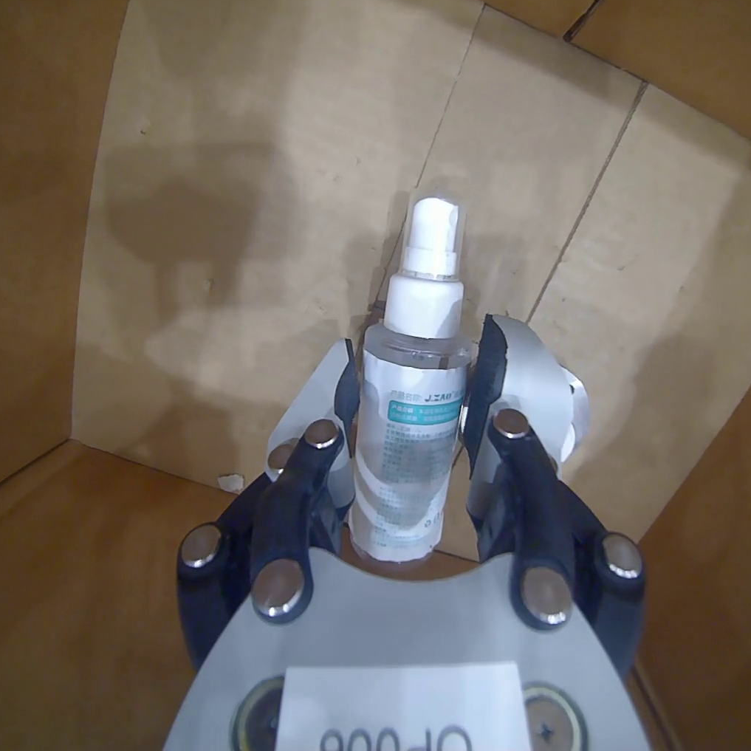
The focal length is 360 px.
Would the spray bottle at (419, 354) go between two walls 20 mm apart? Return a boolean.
False
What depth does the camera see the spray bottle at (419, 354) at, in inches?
Somewhere near 4 in.
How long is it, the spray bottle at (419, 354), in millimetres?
Approximately 123 mm.
